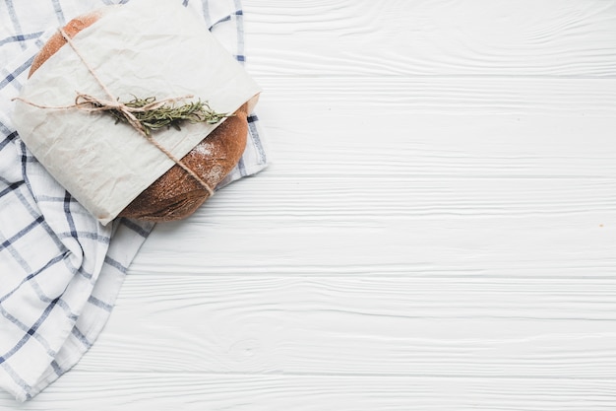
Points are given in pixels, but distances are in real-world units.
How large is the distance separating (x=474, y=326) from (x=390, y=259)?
179mm

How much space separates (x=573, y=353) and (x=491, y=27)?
57 cm

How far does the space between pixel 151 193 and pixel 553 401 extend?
73 cm

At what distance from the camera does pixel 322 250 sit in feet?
3.00

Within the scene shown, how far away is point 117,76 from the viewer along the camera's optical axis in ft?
2.52

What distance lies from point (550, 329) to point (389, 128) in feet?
1.42

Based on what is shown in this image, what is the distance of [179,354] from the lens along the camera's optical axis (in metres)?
0.89

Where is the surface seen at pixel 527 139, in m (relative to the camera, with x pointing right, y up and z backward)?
(0.38, 0.11, -0.94)

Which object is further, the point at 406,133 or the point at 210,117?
the point at 406,133

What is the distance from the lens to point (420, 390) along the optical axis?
2.95 feet

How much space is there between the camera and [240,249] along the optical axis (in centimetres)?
91

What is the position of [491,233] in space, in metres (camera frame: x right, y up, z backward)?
(0.31, -0.05, -0.93)

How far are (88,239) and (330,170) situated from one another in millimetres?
404

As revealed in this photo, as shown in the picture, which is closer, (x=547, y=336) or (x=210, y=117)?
(x=210, y=117)

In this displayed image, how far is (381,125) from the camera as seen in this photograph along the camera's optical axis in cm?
94

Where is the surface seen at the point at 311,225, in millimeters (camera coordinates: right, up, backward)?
(6, -33, -919)

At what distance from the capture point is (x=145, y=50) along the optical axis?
0.78 meters

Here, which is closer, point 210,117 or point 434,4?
point 210,117

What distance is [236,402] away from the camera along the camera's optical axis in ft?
2.91

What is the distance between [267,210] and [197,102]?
229 mm

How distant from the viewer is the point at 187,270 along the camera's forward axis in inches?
35.5
